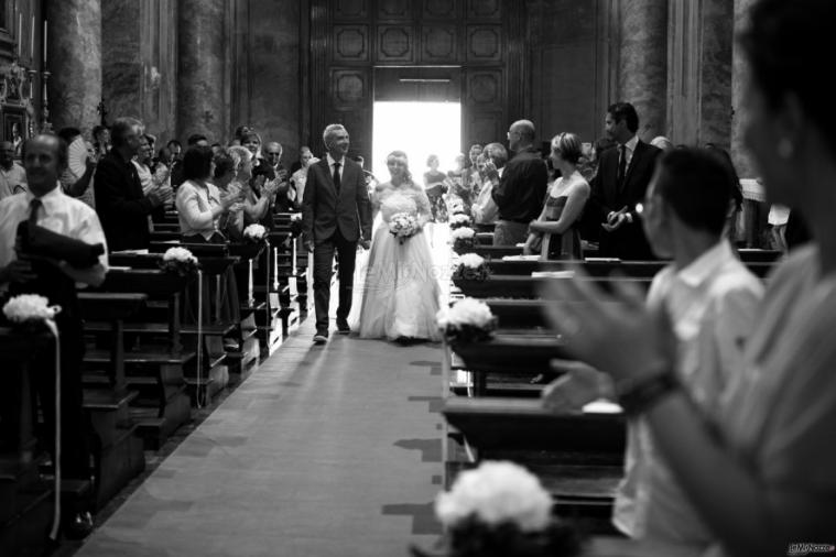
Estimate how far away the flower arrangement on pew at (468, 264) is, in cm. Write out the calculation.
Edge pixels: (453, 268), (488, 268)
Actual size: about 23.0 cm
Size in pixels = 488 - 453 = 35 px
Focal length: about 1230 px
Depth = focal length * actual size / size in pixels = 1230 * 23.0 / 35 = 808.3 cm
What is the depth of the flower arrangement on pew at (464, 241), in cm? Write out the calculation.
Edge pixels: (462, 226), (462, 253)
Actual size: about 23.6 cm
Size in pixels = 253 - 226 = 27 px
Depth = focal length * actual size / size in pixels = 1230 * 23.6 / 27 = 1075.1 cm
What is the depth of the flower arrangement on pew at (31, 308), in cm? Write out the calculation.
Edge pixels: (2, 311), (60, 306)
Actual size: about 23.2 cm
Size in pixels = sqrt((60 - 2)^2 + (311 - 306)^2) = 58 px
Depth = focal length * actual size / size in pixels = 1230 * 23.2 / 58 = 492.0 cm
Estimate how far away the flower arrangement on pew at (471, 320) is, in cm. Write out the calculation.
Edge pixels: (437, 320), (497, 320)
Actual size: about 25.2 cm
Size in pixels = 497 - 437 = 60 px
Depth = focal length * actual size / size in pixels = 1230 * 25.2 / 60 = 516.6 cm
